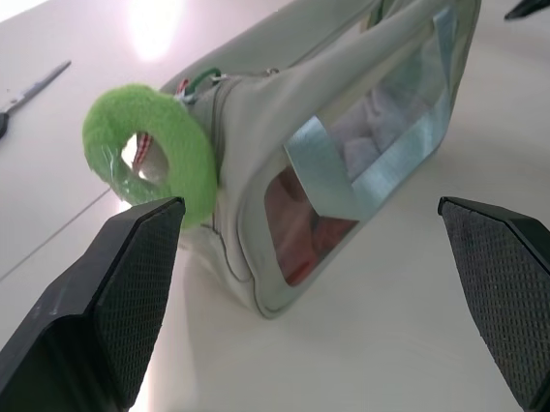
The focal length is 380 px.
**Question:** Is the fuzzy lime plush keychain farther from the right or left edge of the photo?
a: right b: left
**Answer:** a: right

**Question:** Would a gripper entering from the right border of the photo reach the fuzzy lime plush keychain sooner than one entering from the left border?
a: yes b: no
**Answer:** b: no

